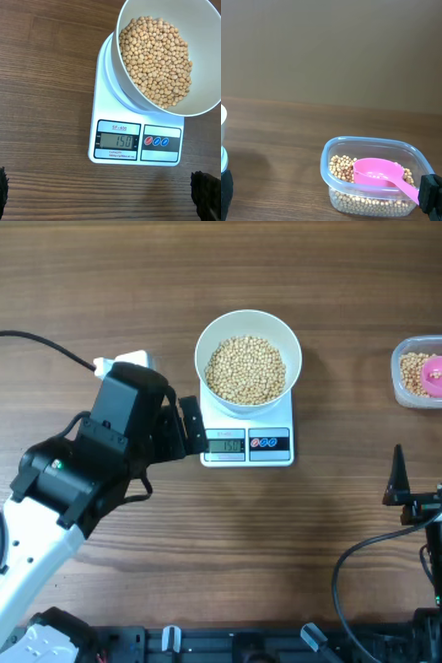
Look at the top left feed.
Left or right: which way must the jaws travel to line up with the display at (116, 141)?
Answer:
The answer is right.
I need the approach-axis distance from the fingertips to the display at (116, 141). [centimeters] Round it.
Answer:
Still 17 cm.
